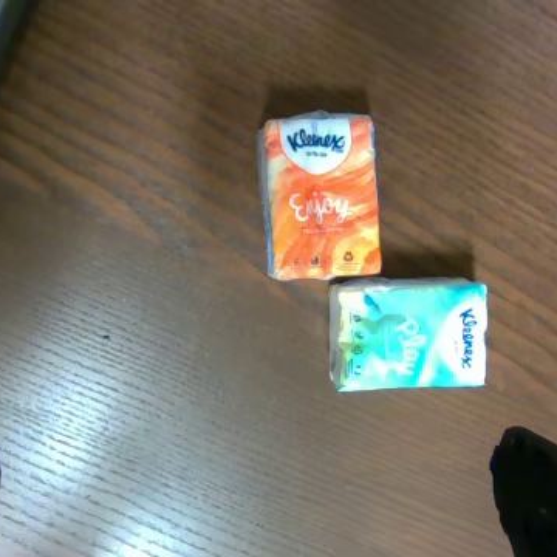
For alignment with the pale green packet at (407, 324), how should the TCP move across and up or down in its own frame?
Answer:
right: 7.9 centimetres / down: 5.1 centimetres
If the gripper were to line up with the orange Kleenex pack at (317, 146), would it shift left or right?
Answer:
right
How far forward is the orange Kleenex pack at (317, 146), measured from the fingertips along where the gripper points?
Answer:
about 16.2 centimetres
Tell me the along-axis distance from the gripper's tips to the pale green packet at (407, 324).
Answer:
about 13.3 centimetres
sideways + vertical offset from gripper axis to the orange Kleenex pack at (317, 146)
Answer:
right: 3.6 centimetres / up: 2.6 centimetres
